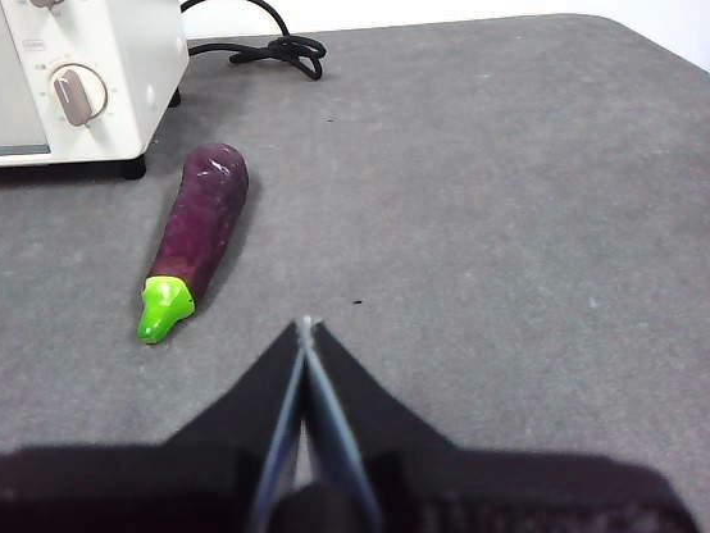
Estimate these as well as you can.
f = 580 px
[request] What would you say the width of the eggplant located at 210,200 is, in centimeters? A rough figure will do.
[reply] 3 centimeters
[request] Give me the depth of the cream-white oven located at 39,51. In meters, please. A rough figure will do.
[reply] 0.36 meters
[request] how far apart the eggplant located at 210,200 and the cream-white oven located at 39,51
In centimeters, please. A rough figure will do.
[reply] 15 centimeters
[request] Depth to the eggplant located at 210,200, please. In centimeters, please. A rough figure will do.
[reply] 35 centimeters
